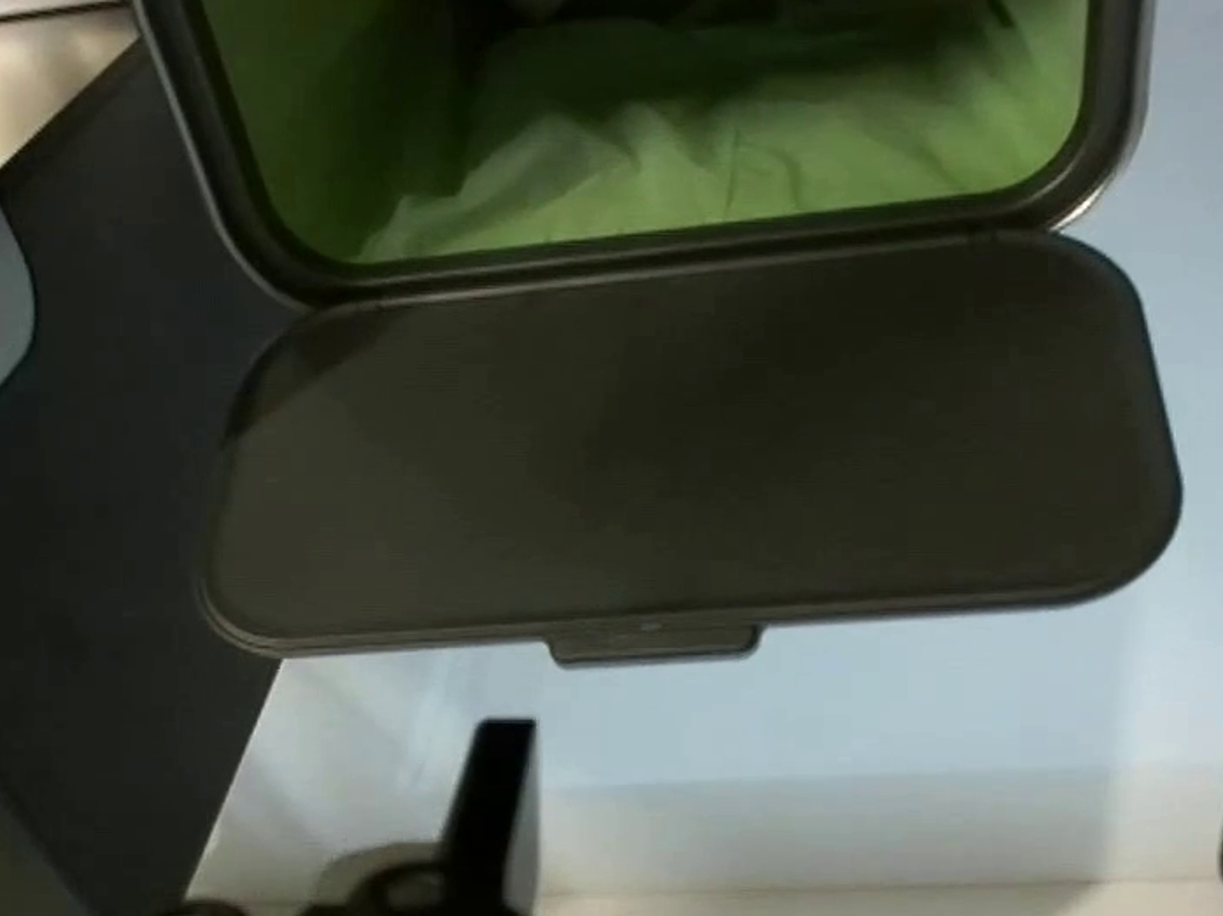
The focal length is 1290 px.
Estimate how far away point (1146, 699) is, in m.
0.74
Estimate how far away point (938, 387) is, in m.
0.30
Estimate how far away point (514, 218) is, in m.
0.37
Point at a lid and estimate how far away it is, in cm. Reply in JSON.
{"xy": [622, 470], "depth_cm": 30.8}
